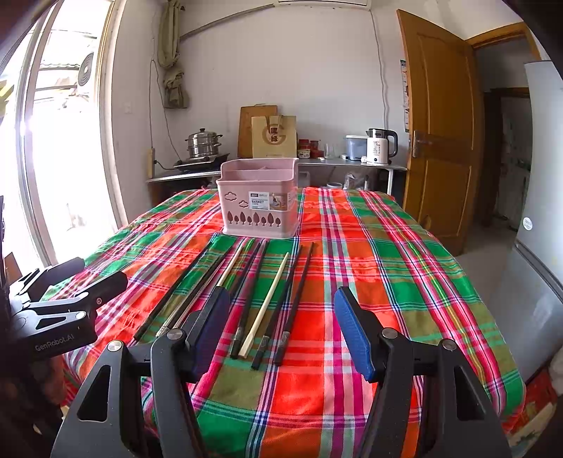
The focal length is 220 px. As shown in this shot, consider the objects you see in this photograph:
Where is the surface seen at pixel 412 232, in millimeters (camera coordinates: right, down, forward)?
(274, -8, 387)

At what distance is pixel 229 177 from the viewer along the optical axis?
423 mm

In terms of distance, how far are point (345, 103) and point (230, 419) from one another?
185.8 cm

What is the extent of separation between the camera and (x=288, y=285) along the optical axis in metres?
0.279

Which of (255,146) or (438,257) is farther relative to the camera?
(255,146)

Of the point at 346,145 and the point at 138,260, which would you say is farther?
the point at 346,145

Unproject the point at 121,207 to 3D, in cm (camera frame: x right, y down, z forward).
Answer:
(-111.0, -20.5, 120.8)

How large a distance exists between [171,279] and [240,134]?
1.589 metres

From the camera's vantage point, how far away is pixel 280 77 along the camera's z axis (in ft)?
4.598

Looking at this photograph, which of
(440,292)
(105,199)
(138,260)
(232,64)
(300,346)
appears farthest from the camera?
(232,64)

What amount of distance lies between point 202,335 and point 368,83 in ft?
6.315

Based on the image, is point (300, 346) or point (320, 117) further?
point (320, 117)

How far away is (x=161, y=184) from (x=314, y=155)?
4.052 ft

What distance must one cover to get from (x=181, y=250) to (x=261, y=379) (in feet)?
0.948

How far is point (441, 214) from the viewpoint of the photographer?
4.299ft

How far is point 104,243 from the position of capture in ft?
1.324

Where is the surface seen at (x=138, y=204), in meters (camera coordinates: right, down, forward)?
(-1.042, -0.240, 1.343)

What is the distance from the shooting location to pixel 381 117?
1428mm

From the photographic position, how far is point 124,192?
1193mm

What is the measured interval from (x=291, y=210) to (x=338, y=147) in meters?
1.437

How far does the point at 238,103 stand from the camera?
152.8 cm

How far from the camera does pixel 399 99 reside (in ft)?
4.350

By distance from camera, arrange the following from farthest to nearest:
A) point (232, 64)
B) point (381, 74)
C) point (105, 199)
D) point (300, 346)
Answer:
1. point (232, 64)
2. point (381, 74)
3. point (105, 199)
4. point (300, 346)
